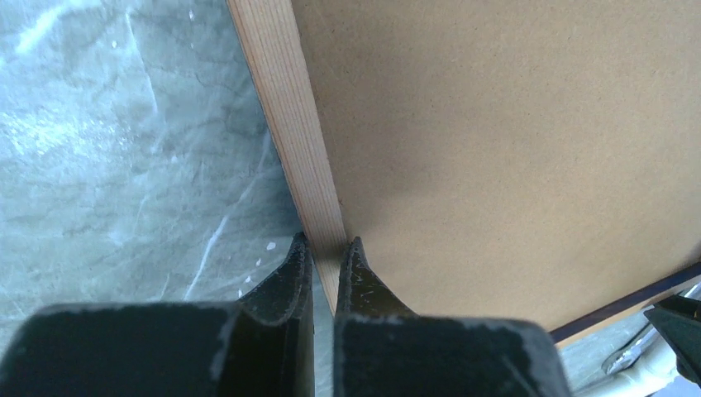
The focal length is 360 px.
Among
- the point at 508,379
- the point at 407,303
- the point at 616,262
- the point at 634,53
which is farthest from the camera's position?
the point at 616,262

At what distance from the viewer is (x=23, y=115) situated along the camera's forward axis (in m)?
0.097

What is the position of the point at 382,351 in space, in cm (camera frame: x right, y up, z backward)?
(0.3, -1.3, -3.2)

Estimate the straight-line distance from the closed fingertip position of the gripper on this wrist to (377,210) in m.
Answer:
0.023

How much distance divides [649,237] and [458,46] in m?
0.229

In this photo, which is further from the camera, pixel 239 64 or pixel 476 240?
pixel 476 240

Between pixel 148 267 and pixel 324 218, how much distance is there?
2.83 inches

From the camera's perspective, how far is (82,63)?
0.312 ft

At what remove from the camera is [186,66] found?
10.4 centimetres

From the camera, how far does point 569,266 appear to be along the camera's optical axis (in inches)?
9.29

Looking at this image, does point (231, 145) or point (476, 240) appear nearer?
point (231, 145)

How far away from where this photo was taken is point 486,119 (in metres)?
0.145

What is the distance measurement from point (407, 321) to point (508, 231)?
176mm

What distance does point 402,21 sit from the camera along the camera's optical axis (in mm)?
115

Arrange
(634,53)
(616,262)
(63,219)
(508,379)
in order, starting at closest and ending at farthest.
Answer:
(508,379) → (63,219) → (634,53) → (616,262)

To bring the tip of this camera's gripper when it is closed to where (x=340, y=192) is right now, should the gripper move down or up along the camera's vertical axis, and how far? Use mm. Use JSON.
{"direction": "up", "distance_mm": 21}

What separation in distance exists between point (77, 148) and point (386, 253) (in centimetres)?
12.4

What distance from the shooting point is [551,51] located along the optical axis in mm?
139

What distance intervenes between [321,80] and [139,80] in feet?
0.177

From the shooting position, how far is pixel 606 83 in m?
0.155

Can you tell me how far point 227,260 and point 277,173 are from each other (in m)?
0.046

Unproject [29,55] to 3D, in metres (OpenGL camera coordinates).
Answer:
(-0.082, 0.037, -0.090)

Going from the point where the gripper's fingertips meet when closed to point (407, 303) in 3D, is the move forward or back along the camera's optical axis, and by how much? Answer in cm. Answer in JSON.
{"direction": "forward", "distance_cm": 4.6}

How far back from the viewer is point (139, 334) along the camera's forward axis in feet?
0.106

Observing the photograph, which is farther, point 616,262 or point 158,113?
point 616,262

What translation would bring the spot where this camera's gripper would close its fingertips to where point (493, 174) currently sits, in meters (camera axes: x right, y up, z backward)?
(0.072, 0.030, -0.013)

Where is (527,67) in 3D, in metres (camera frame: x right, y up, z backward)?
(0.070, 0.052, -0.139)
